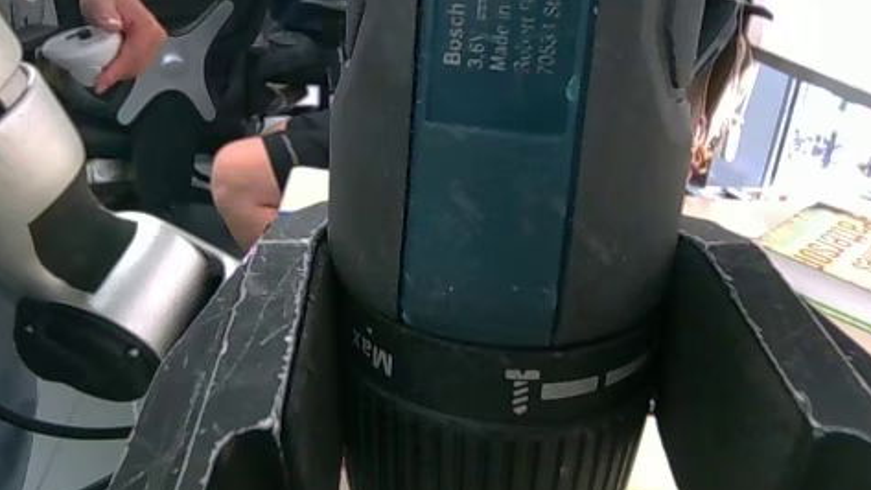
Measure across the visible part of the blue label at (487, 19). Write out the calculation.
Real span ≈ 1.5 cm
Edges: (423, 15), (592, 26)
Span in the image = √((592 − 423)² + (26 − 15)²) = 169 px
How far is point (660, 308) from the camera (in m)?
0.078
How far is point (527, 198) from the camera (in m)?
0.066
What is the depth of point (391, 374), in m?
0.074
